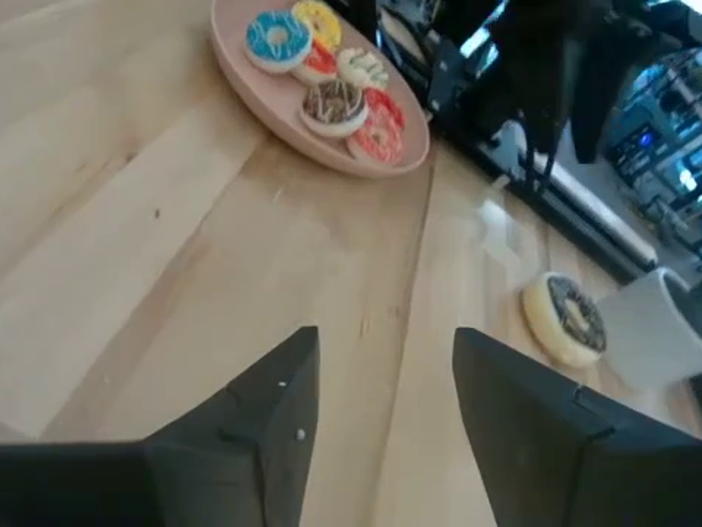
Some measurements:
If this image were displayed mirrored, would the white plant pot seen at <663, 350> show up on the right or left half? Left.
If you push the blue-iced donut sideways from its left side, as seen from the camera, does it move toward the gripper or away from the gripper? Toward the gripper.
